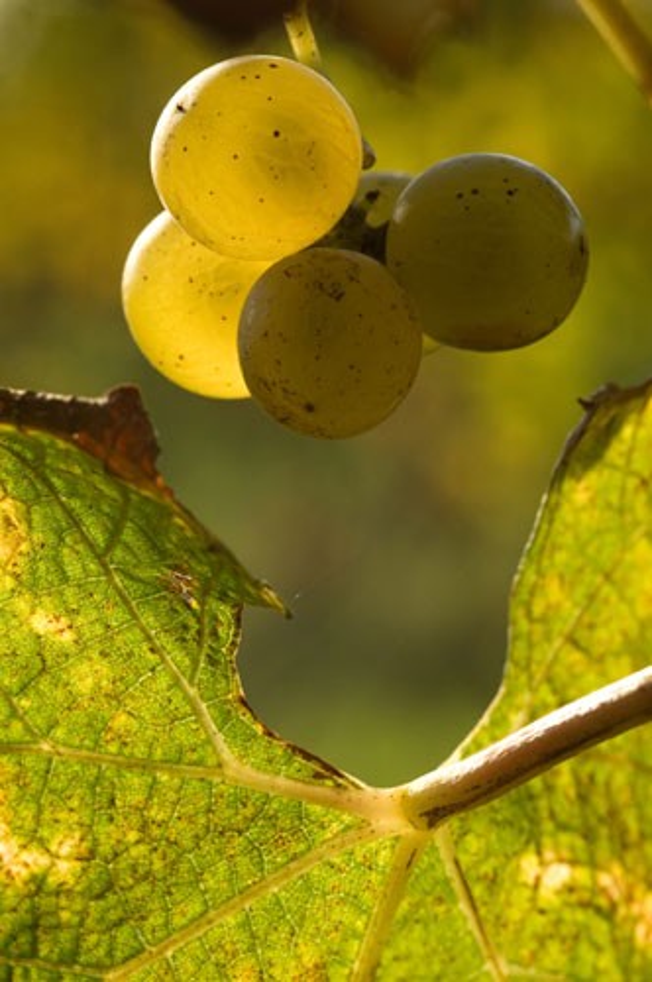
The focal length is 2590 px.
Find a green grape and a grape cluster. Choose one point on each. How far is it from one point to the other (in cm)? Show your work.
Green grape: pixel (256, 156), depth: about 18.6 cm
Grape cluster: pixel (330, 252), depth: about 18.7 cm
Gap across the image: about 0.9 cm
Depth gap = 18.7 - 18.6 = 0.1 cm
Total distance = sqrt(gap across the image^2 + depth gap^2) = sqrt(0.9^2 + 0.1^2) = 0.9 cm
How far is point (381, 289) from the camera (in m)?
0.19
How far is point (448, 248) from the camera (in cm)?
18.7
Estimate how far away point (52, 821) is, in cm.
19.5
